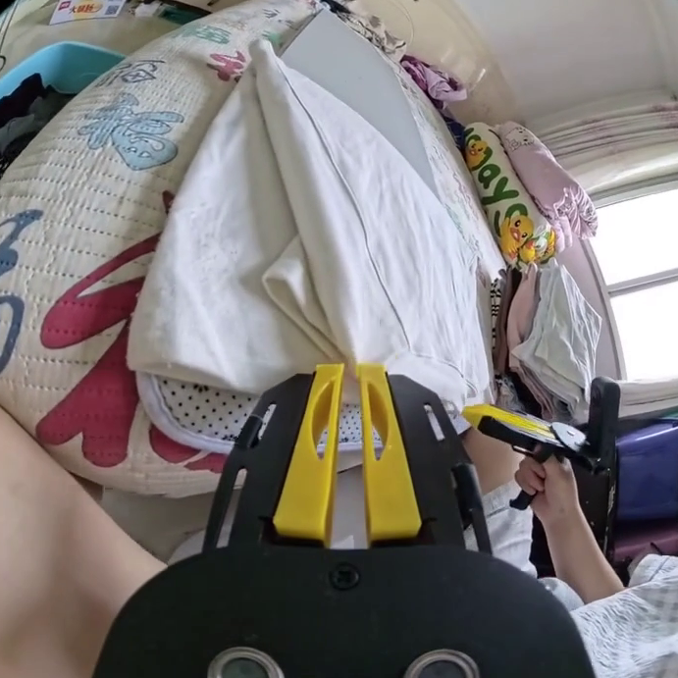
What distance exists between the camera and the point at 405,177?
0.355m

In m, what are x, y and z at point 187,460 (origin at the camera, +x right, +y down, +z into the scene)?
(-0.107, 0.083, 0.165)

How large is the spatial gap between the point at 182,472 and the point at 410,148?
0.733 metres

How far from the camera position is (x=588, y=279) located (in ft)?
4.423

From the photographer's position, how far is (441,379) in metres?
0.307

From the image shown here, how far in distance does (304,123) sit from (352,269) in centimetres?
15.9

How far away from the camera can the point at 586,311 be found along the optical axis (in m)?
0.700

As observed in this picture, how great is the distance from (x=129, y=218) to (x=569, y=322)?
94.1cm

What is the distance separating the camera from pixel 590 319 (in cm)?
69.5

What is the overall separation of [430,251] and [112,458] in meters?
0.404

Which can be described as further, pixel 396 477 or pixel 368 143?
pixel 368 143

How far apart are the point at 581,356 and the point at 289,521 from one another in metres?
0.913

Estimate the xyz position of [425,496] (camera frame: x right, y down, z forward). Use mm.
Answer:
(23, 42, 63)

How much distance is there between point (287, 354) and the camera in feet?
0.609

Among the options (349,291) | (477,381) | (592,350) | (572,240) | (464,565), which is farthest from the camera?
(572,240)

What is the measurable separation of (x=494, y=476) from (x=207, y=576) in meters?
0.538

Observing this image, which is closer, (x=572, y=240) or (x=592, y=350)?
(x=592, y=350)

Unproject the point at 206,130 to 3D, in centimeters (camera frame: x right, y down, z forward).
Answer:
(-12.2, -19.2, 19.5)

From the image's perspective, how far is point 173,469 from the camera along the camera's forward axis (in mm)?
162

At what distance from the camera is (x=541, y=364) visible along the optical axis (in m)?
0.617

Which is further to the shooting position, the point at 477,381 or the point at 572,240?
the point at 572,240

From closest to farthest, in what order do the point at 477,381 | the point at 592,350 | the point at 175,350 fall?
the point at 175,350, the point at 477,381, the point at 592,350

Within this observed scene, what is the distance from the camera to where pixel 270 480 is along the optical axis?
0.228ft
